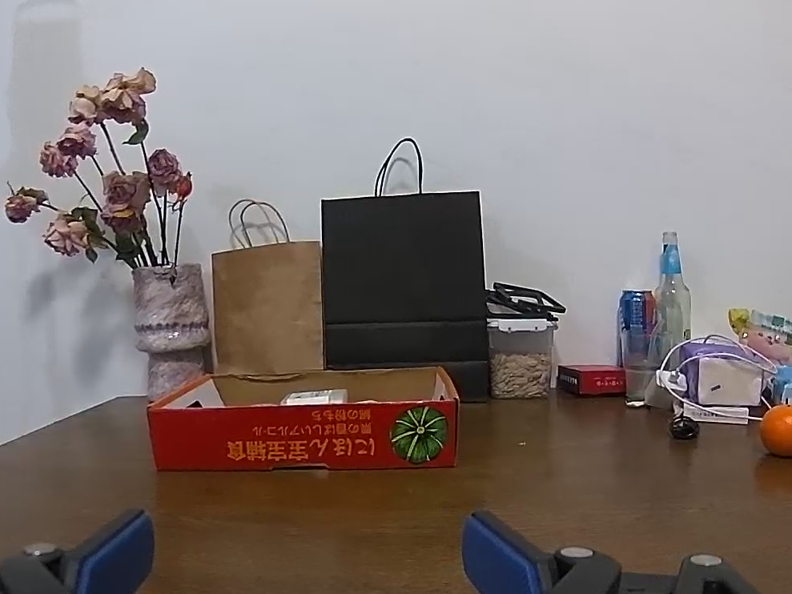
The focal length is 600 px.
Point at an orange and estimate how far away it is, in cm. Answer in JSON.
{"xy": [786, 428], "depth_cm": 48.8}
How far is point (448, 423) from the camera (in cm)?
58.8
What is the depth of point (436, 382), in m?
0.806
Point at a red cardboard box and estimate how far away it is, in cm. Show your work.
Pixel: (399, 417)
Edge pixels: (148, 427), (457, 416)
Apparent size = sqrt((457 - 148)^2 + (427 - 416)^2) = 309 px
Physical size: about 32.6 cm
Depth = focal length * physical size / apparent size = 600 * 32.6 / 309 = 63.3 cm
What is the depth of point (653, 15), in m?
0.816
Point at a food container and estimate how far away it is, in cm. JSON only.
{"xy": [519, 341], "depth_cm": 89.0}
